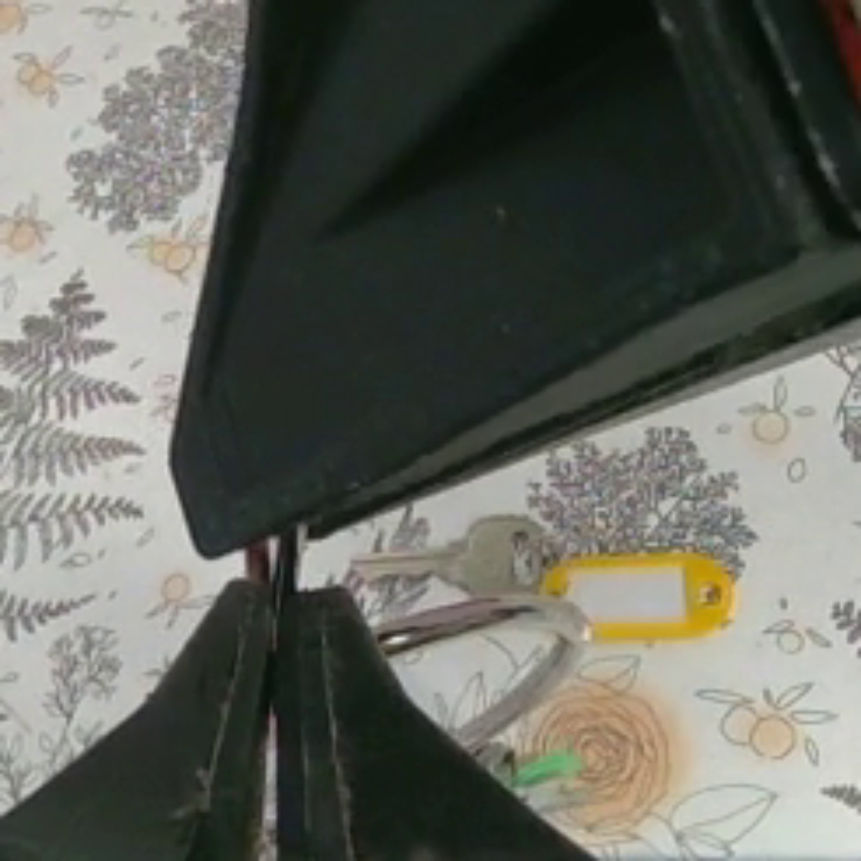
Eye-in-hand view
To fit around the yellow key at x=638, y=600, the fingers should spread 2.3cm.
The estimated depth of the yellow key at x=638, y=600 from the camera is 35.1cm.
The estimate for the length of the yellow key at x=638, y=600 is 4.3cm.
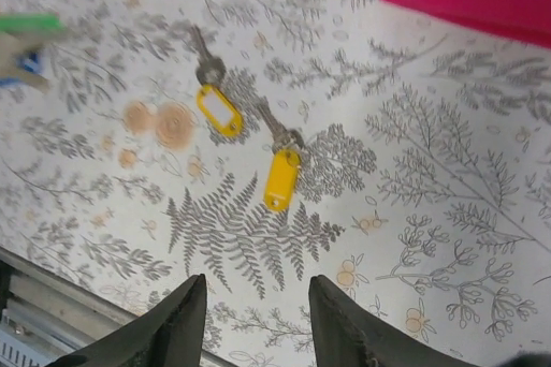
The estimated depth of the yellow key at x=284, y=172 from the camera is 32.4cm.
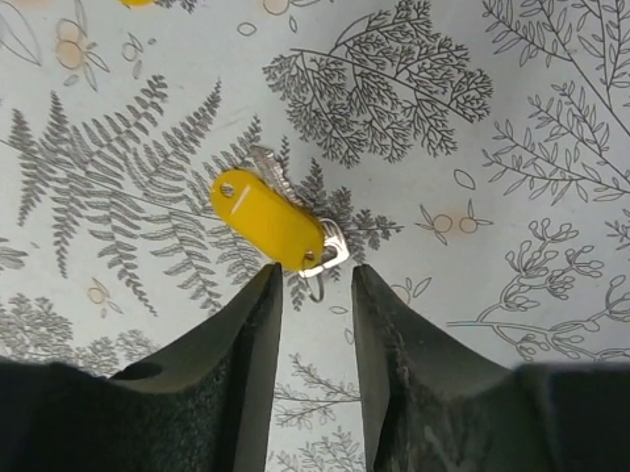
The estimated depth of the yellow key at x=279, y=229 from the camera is 19.1cm.
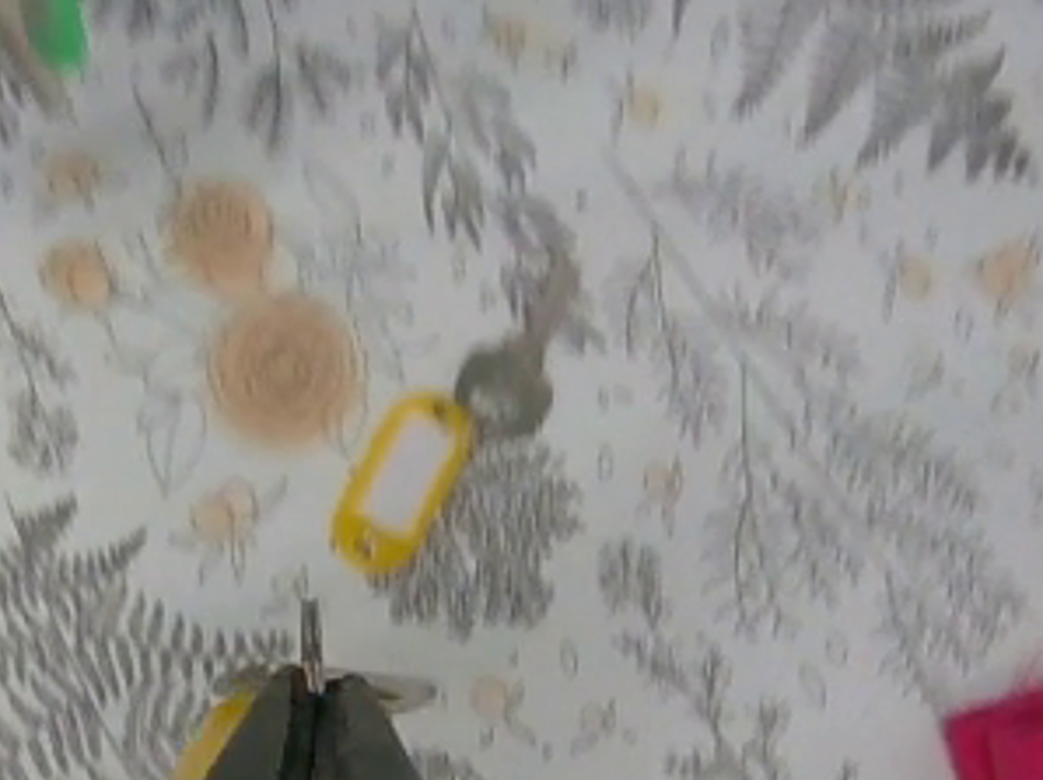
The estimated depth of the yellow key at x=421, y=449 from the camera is 34.4cm.
